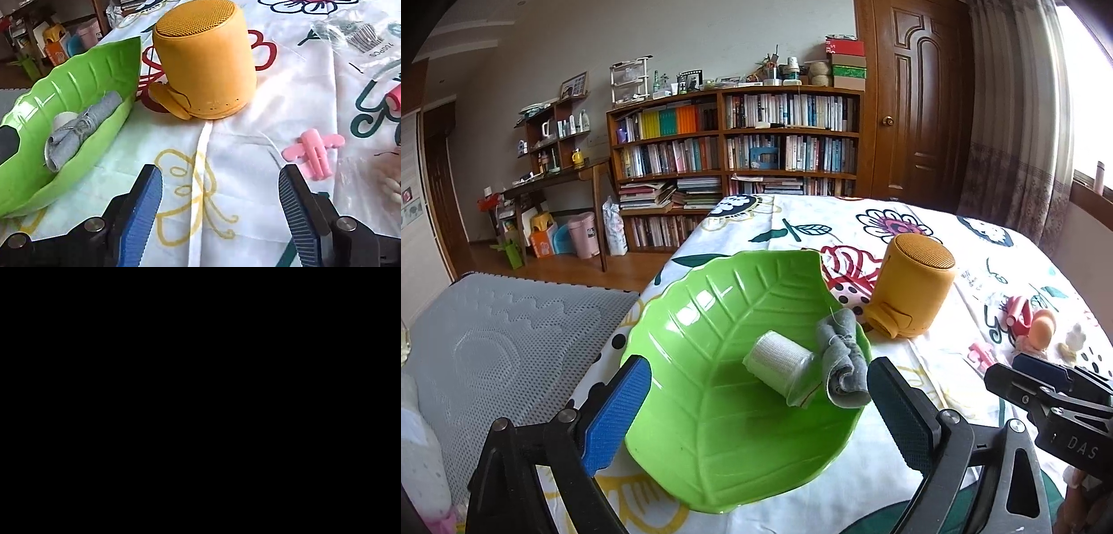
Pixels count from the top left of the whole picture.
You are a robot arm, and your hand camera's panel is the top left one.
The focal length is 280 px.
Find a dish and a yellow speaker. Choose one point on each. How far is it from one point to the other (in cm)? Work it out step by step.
Dish: at (75, 78), depth ≈ 31.5 cm
Yellow speaker: at (203, 59), depth ≈ 18.6 cm
Difference across the image ≈ 17.0 cm
Depth difference = 31.5 − 18.6 = 12.9 cm
Total distance = √(difference across the image² + depth difference²) = √(17.0² + 12.9²) = 21.3 cm
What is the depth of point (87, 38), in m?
2.103
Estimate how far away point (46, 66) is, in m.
2.492
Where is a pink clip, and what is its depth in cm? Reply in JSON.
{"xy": [314, 148], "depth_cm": 18.0}
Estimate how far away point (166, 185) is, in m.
0.192
